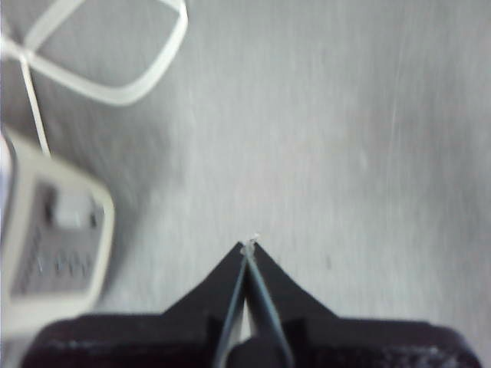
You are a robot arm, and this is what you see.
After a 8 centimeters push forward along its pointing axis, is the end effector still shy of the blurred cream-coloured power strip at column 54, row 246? yes
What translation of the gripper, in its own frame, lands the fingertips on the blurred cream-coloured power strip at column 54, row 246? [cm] left 15.4, then down 7.3, then forward 12.1
